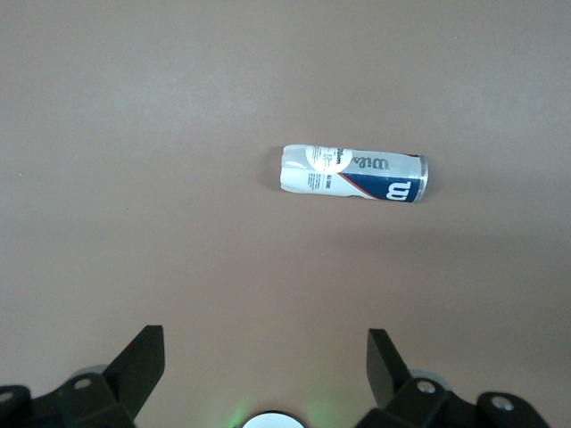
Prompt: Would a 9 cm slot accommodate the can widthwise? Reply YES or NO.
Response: YES

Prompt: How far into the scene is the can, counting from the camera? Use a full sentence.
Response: In camera coordinates, the can has a depth of 51.1 cm.

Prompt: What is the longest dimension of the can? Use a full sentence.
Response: Based on the photo, the length of the can is estimated at 21.4 cm.

